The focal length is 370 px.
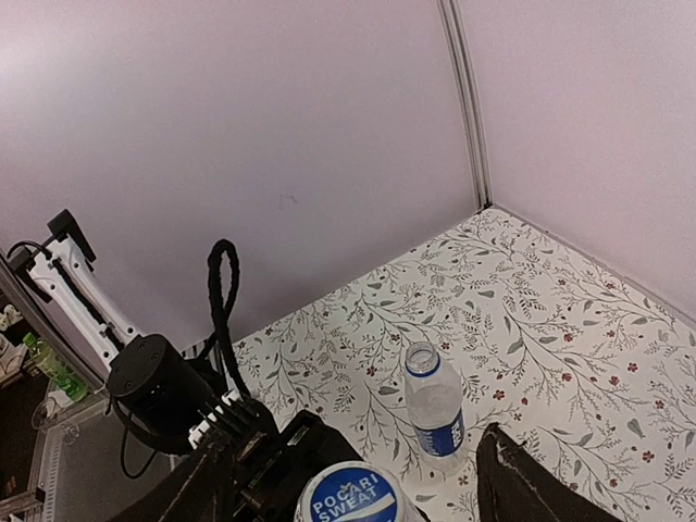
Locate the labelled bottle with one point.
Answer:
[434, 408]

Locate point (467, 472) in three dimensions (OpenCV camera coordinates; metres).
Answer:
(0.149, 0.271, 0.401)

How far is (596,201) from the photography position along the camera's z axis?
1.838ft

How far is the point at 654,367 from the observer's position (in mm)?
401

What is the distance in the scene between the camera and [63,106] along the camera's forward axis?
1.497ft

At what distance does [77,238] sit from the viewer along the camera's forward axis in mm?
336

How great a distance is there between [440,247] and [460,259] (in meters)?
0.065

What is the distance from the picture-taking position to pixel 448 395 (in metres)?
0.314

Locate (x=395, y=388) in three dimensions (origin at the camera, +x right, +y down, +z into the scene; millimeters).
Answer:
(70, 198, 541)

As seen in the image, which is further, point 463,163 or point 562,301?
point 463,163

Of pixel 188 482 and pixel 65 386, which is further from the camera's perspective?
pixel 65 386

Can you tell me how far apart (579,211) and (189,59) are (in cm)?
75.3

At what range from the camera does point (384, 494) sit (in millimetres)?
91

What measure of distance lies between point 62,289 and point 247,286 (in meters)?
0.468

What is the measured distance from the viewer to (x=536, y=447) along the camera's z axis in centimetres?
39.4

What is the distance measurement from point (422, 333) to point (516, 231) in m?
0.329

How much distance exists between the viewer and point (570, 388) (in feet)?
1.438

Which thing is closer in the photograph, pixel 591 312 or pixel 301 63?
pixel 591 312
